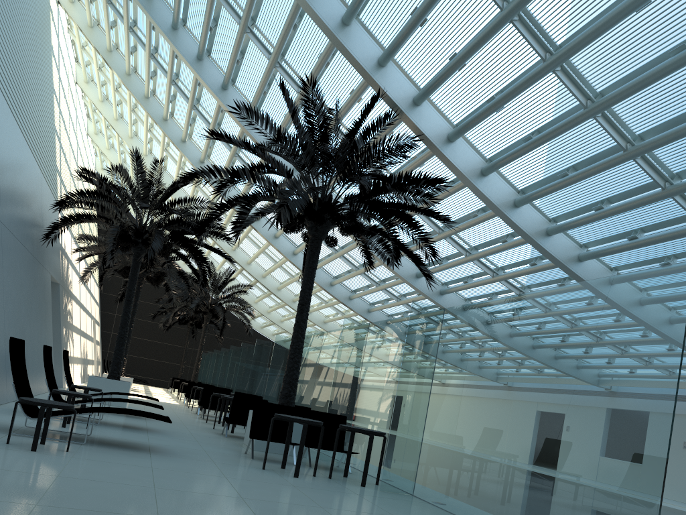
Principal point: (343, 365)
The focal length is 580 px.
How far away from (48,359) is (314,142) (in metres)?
6.03

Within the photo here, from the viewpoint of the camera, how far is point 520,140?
10863 mm

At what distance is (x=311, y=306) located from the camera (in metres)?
29.6

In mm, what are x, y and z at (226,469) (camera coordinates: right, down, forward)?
(-1459, 1297, 7331)

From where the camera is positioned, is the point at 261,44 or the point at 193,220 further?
the point at 193,220

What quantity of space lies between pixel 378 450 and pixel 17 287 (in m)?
8.12

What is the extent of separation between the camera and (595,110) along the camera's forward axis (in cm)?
881

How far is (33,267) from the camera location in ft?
45.0

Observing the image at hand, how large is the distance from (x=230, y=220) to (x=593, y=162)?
58.5ft

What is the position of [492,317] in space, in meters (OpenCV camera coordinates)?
(1.80, -0.59, 7.03)

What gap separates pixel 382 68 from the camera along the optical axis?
10995 millimetres

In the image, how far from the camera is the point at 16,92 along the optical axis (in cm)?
1237

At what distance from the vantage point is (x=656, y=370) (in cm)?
466

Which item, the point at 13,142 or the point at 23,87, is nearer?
the point at 13,142

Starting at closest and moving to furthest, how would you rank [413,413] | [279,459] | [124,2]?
[413,413], [279,459], [124,2]

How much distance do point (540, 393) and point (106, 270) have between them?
1941cm

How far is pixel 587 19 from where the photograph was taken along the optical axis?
33381 mm

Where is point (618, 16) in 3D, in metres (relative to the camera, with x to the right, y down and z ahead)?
(3.49, -4.44, 7.42)

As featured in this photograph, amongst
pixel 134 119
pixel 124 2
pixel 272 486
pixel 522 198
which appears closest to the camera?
pixel 272 486

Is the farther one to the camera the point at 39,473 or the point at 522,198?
the point at 522,198

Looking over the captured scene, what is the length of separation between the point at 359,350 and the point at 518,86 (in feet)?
16.7

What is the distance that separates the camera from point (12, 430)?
6971 mm

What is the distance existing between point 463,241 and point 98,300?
93.5ft
